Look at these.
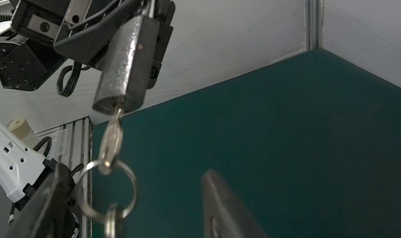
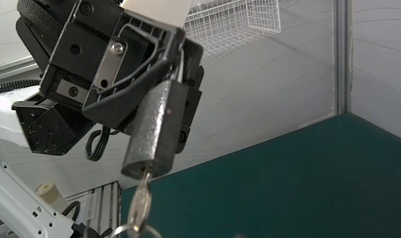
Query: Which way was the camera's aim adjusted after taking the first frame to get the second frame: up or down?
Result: up
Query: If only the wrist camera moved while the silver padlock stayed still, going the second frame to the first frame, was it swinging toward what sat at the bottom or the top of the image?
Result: the bottom
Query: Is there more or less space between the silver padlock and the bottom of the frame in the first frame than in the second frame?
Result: more
